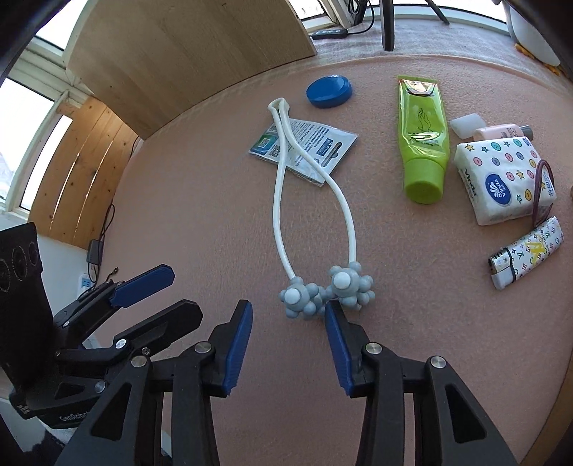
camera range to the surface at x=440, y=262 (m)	0.12
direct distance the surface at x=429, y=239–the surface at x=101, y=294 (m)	0.25
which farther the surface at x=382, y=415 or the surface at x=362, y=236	surface at x=362, y=236
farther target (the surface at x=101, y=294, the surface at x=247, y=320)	surface at x=101, y=294
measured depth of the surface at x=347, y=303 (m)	0.12
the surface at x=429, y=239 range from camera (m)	0.12
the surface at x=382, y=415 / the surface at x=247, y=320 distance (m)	0.08
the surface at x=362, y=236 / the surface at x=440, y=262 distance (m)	0.06
